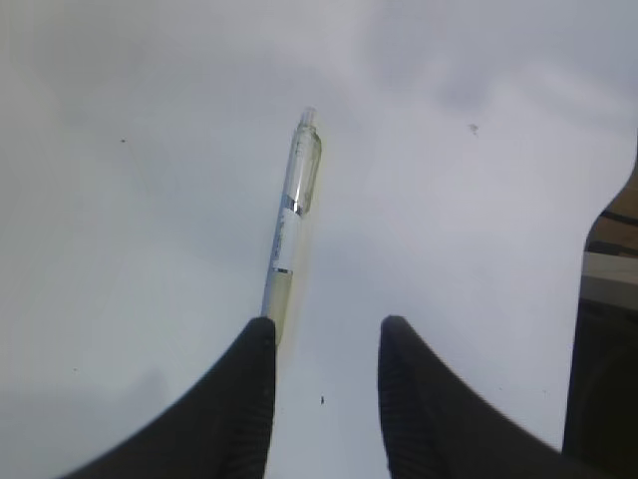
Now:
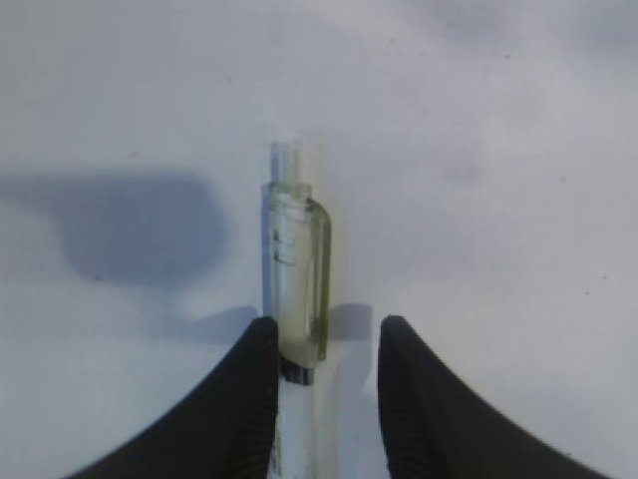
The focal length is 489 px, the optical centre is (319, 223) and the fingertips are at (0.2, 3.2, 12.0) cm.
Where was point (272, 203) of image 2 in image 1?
[299, 131]
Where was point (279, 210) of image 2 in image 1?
[301, 133]
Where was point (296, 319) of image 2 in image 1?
[301, 181]
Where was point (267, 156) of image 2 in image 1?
[299, 112]
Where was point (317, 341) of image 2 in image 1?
[306, 201]
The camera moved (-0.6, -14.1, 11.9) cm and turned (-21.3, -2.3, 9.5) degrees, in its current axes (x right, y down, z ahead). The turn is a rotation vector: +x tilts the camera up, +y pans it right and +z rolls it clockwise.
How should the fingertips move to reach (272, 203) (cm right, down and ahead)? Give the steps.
Same point in image 1: (299, 131)
Lens distortion: small
With the camera's turn undone = (299, 131) rotated by (21.3, 2.3, -9.5) degrees = (283, -77)
Parallax in y = -77 - 203 = -280 px
Pixels from centre = -77 - 223 = -300 px
Depth = (focal length * move down - pixels from centre * move ahead) / parallax = (489 * (-14.1) - (-300) * 11.9) / (-280) = (-6894.9 - (-3570)) / (-280) = -3324.9 / (-280) = 11.9 cm
Right of the camera = (x - centre x) * depth / focal length = (272 - 319) * 11.9 / 489 = -1.1 cm
Down from the camera = (y - centre y) * depth / focal length = (203 - 223) * 11.9 / 489 = -0.5 cm
From the fingertips = (right, down, depth) - fingertips = (-1.1, -0.5, 11.9) - (0.2, 3.2, 12.0) = (-1.3, -3.7, -0.1) cm
Would closing now pinch that exact spot? no
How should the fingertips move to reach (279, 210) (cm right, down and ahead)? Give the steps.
Same point in image 1: (301, 133)
Lens distortion: small
With the camera's turn undone = (301, 133) rotated by (21.3, 2.3, -9.5) degrees = (286, -75)
Parallax in y = -75 - 210 = -285 px
Pixels from centre = -75 - 223 = -298 px
Depth = (focal length * move down - pixels from centre * move ahead) / parallax = (489 * (-14.1) - (-298) * 11.9) / (-285) = (-6894.9 - (-3546.2)) / (-285) = -3348.7 / (-285) = 11.7 cm
Right of the camera = (x - centre x) * depth / focal length = (279 - 319) * 11.7 / 489 = -1.0 cm
Down from the camera = (y - centre y) * depth / focal length = (210 - 223) * 11.7 / 489 = -0.3 cm
From the fingertips = (right, down, depth) - fingertips = (-1.0, -0.3, 11.7) - (0.2, 3.2, 12.0) = (-1.2, -3.5, -0.3) cm
Would closing now pinch that exact spot? no
